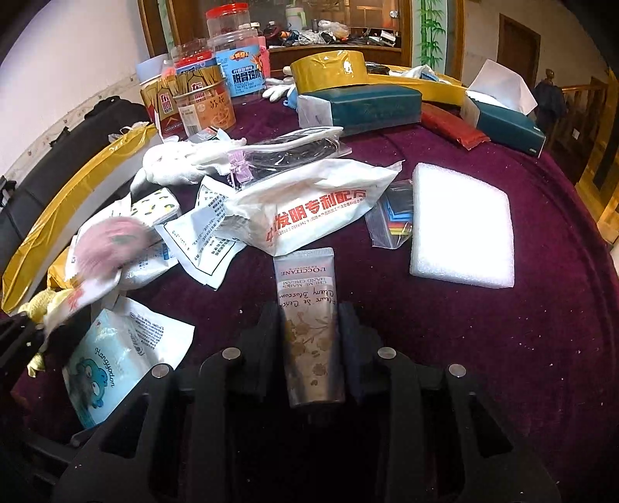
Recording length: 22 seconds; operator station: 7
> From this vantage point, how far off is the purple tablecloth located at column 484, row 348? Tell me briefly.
Around 9.8 cm.
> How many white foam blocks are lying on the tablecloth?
There is one white foam block.
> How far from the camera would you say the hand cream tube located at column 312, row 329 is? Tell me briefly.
10.8 cm or so.
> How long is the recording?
The recording is 22 seconds long.
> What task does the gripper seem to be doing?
It seems to be picking up or putting down a tube on a cluttered table.
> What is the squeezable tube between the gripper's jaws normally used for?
Moisturizing skin
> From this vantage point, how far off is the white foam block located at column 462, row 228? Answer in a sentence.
It's 11.6 cm away.
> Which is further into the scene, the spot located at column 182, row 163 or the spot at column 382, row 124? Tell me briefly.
The spot at column 382, row 124, I'd say.
